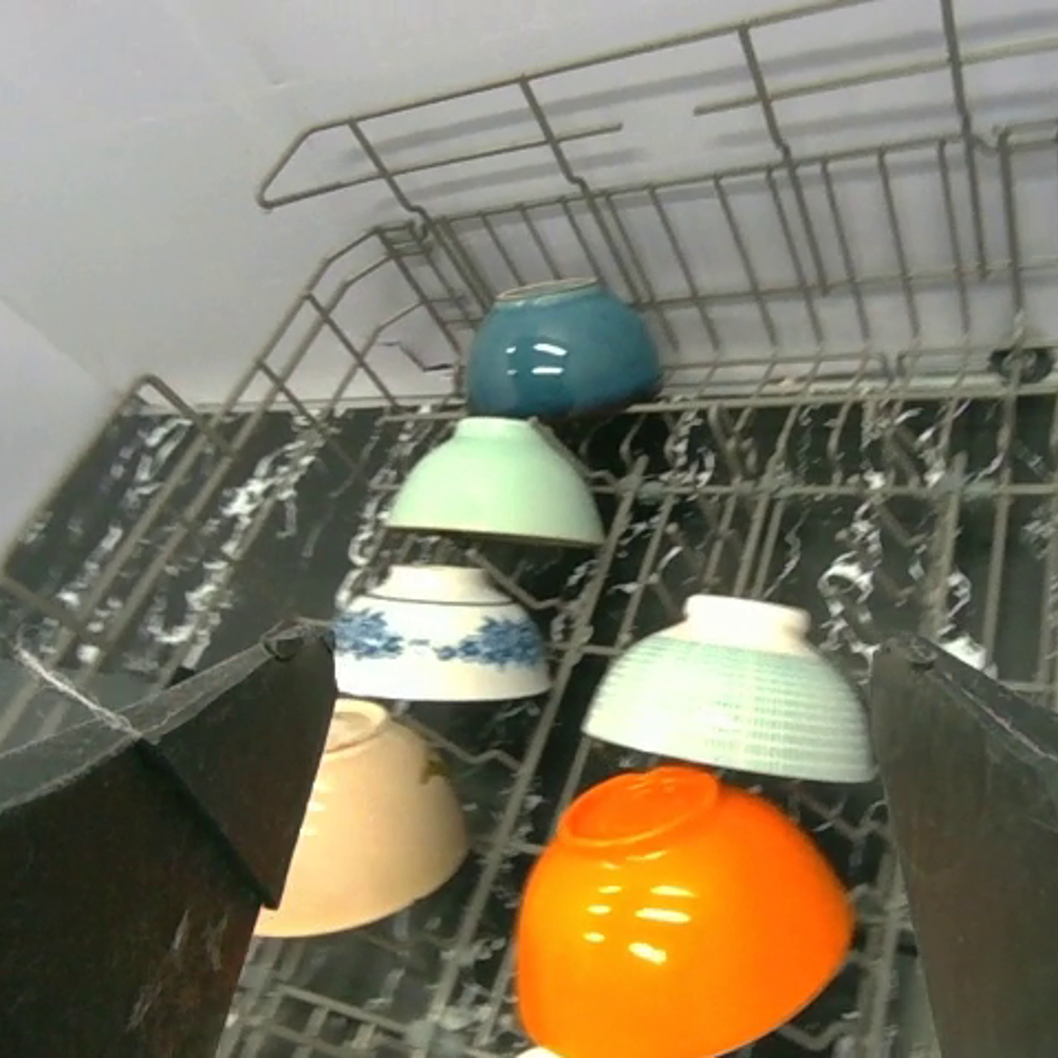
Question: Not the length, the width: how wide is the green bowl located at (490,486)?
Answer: 9.3 cm

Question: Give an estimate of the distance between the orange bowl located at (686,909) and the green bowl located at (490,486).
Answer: 25.8 cm

